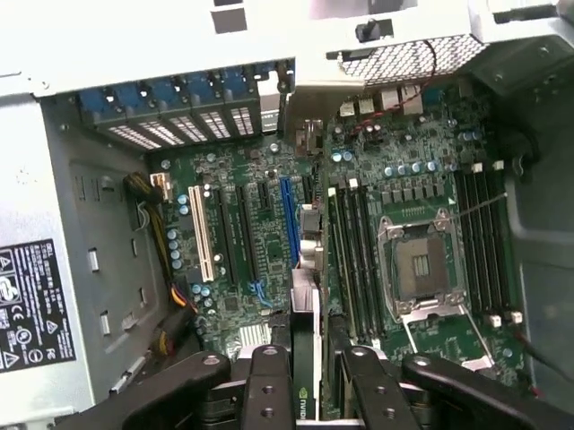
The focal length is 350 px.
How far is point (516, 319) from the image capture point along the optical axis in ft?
1.051

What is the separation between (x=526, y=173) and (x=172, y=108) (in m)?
0.298

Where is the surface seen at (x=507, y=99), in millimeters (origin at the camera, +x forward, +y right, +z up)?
(309, 195, 106)

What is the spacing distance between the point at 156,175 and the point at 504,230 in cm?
32.5

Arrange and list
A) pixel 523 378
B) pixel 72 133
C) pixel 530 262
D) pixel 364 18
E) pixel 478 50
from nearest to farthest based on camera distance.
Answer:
pixel 364 18
pixel 72 133
pixel 478 50
pixel 530 262
pixel 523 378

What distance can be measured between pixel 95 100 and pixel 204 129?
84mm

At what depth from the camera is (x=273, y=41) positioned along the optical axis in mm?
175

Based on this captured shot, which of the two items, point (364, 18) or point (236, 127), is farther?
point (236, 127)

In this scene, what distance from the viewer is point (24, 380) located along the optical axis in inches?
7.10

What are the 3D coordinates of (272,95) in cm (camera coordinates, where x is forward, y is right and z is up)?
(22.0, -0.9, 7.8)

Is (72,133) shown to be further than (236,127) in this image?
No

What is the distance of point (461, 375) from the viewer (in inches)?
3.61

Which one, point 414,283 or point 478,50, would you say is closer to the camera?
point 478,50

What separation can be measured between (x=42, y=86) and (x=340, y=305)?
0.903 feet

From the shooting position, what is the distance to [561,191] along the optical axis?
27.4cm

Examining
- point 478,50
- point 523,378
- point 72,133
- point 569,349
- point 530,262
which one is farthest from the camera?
point 523,378

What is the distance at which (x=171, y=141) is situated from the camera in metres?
0.296

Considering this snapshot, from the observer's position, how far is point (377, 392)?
0.083 meters

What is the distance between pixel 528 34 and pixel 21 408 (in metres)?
0.341

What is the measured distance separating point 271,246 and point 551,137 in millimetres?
245

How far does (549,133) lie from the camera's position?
0.275m

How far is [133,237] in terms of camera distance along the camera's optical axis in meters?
0.270

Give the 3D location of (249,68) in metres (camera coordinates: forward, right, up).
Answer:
(0.211, -0.022, 0.091)
